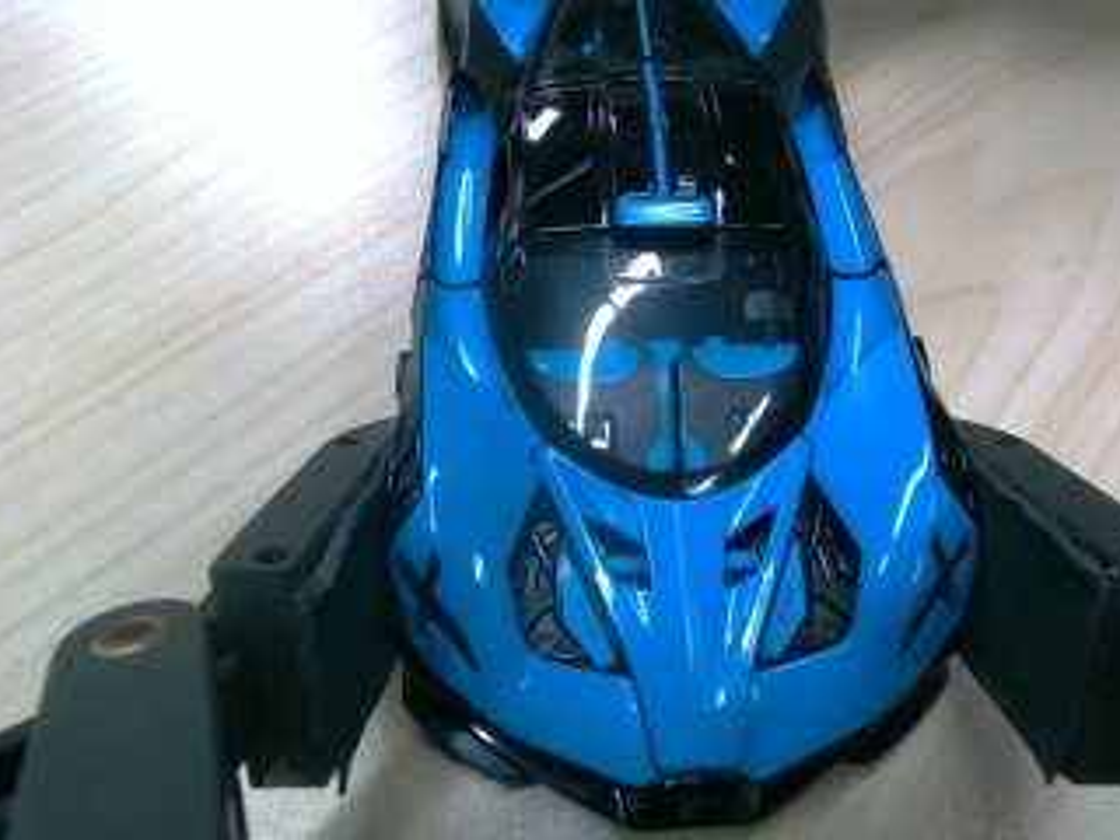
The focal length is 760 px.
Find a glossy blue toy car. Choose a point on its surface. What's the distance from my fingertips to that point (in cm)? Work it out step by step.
Where the fingertips would meet: pixel (660, 471), depth ≈ 11.4 cm
Glossy blue toy car: pixel (684, 551), depth ≈ 7.5 cm
Forward = object depth − fingertip depth = 7.5 − 11.4 = -3.9 cm
Right of the fingertips ≈ -0.1 cm
Down from the fingertips ≈ 0.5 cm
Straight-line distance = √(forward² + right² + down²) = √((-3.9)² + (-0.1)² + 0.5²) = 3.9 cm
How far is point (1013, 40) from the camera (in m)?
0.170
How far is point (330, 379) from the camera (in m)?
0.123
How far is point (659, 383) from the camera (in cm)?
8.2
